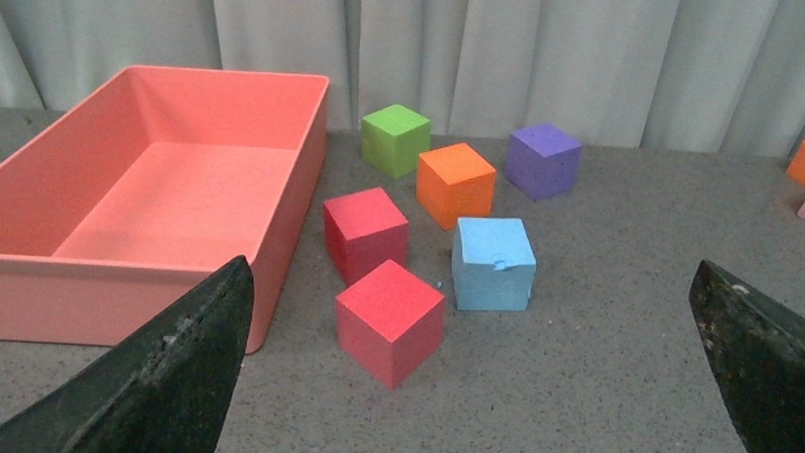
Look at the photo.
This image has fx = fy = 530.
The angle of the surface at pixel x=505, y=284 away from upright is 3°.
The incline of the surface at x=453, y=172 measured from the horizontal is 2°.
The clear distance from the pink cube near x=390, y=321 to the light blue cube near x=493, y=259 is 4.4 centimeters.
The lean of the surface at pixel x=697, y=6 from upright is 2°.
